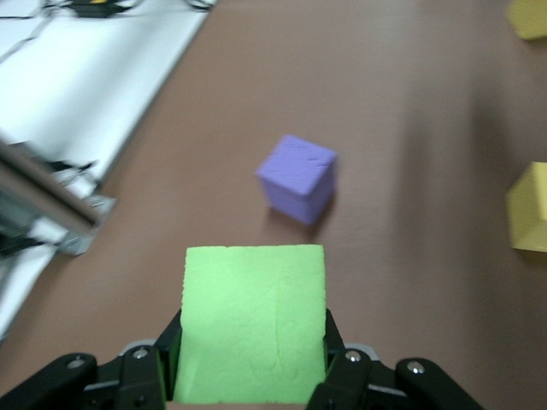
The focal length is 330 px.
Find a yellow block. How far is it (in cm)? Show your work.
Pixel: (526, 196)
Endpoints: (526, 170), (526, 248)
Apparent size = 248 - 170 = 78 px
True size ~ 7.4 cm
Depth = focal length * true size / apparent size = 330 * 7.4 / 78 = 31.3 cm
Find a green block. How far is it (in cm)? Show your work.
Pixel: (255, 305)
Endpoints: (181, 324), (324, 324)
Apparent size = 324 - 181 = 143 px
True size ~ 5.6 cm
Depth = focal length * true size / apparent size = 330 * 5.6 / 143 = 12.9 cm
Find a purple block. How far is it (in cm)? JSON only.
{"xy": [297, 172], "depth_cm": 33.3}
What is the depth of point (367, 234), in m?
0.352
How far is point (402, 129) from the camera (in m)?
0.411
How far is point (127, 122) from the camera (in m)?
0.533
